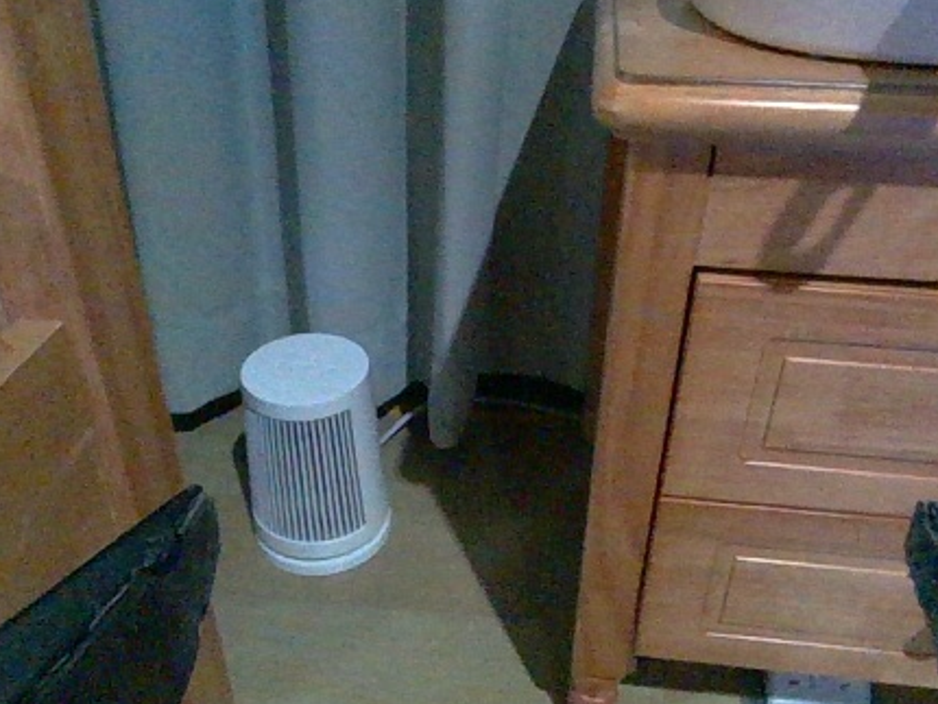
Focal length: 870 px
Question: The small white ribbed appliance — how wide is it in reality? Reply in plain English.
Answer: The span of the small white ribbed appliance from edge to edge is 118 mm.

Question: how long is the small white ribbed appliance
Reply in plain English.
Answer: At its longest, the small white ribbed appliance measures roughly 221 mm.

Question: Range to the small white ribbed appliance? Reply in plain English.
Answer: The camera is separated from the small white ribbed appliance by 793 mm.

